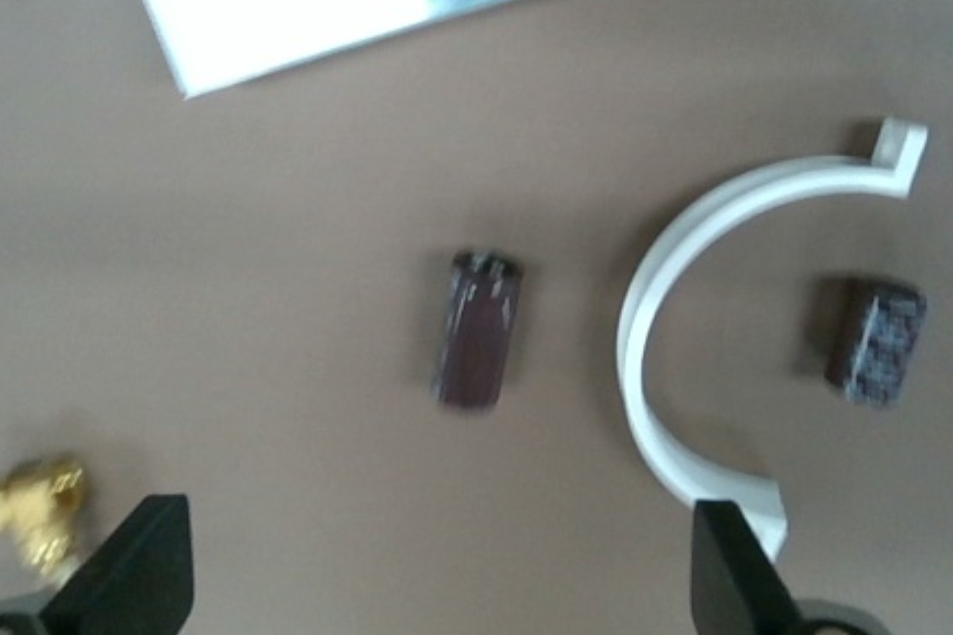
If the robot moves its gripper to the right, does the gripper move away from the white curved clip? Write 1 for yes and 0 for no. 0
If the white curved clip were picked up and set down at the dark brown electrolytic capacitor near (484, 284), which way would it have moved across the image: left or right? left
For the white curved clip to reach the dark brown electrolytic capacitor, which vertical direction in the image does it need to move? down
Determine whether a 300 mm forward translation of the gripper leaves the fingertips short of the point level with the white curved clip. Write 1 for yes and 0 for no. 0
